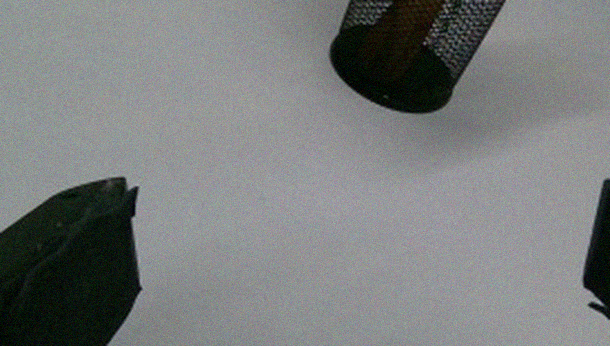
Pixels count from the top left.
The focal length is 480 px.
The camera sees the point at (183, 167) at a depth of 21.3 cm.
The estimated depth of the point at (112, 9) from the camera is 27.7 cm.
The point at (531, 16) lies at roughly 44.3 cm from the camera.
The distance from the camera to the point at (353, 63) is 28.5 cm.
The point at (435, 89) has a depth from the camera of 28.1 cm.
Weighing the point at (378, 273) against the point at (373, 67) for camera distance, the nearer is the point at (378, 273).
